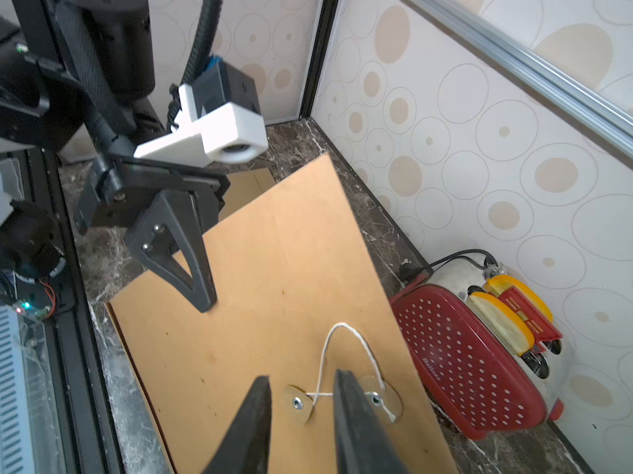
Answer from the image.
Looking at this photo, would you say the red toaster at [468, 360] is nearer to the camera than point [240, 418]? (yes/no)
No.
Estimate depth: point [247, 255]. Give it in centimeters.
16.7
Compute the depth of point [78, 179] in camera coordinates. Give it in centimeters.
58.0
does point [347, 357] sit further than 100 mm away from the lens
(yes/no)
Yes.
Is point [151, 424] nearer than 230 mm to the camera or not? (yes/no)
No.
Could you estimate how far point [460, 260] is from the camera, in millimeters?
536
